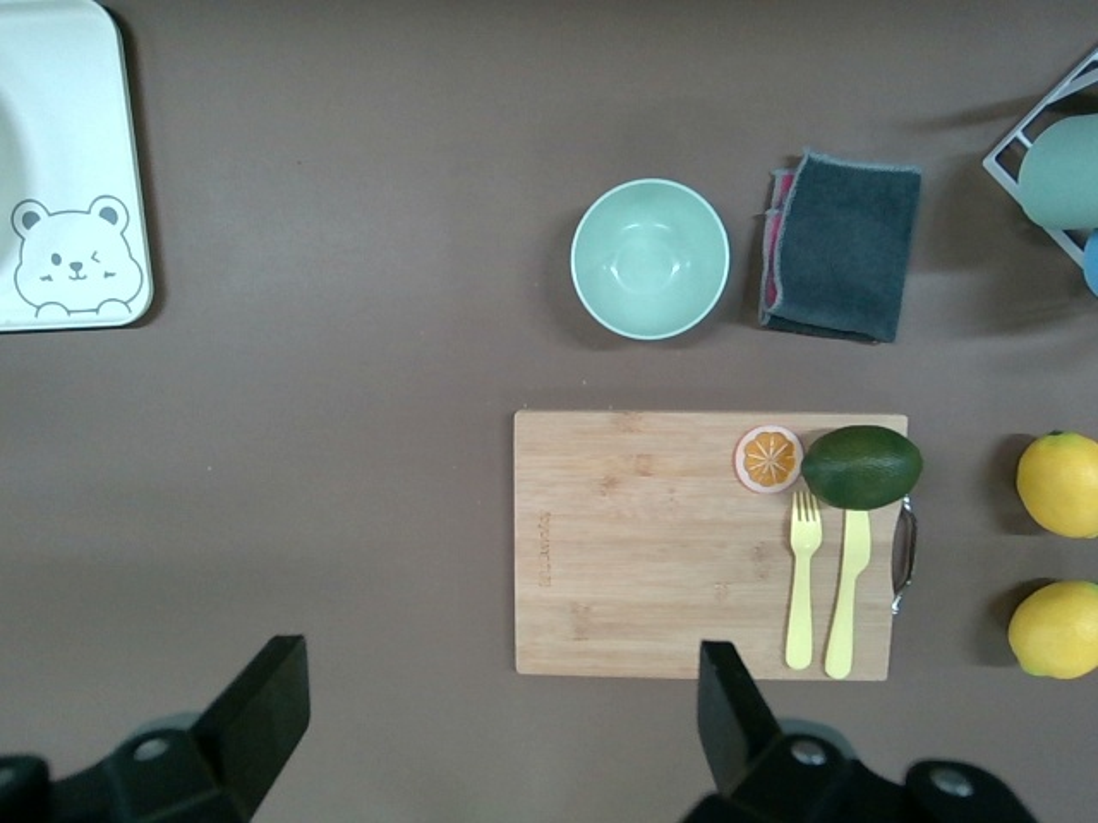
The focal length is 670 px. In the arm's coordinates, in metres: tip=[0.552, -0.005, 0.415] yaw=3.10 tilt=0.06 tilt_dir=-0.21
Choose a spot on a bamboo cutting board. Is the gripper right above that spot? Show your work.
Bamboo cutting board: pixel (652, 540)
Spot straight below the gripper: (563, 434)
Gap right in the picture ≈ 0.076 m
Gap up in the picture ≈ -0.094 m
Picture right, in the arm's axes = (cos(yaw), sin(yaw)) = (cos(3.10), sin(3.10)) = (-0.999, 0.042)
Picture up, in the arm's axes = (-sin(yaw), cos(yaw)) = (-0.042, -0.999)
Move = gap right · picture right + gap up · picture up = 0.076 · (-0.999, 0.042) + (-0.094) · (-0.042, -0.999) = (-0.072, 0.097) m
Goal = tip + move = (0.552, -0.005) + (-0.072, 0.097) = (0.480, 0.092) m
Length of the move = √((-0.072)² + 0.097²) = 0.121 m
Lined up (within 0.02 m)? 0.121 ≥ 0.02, so no
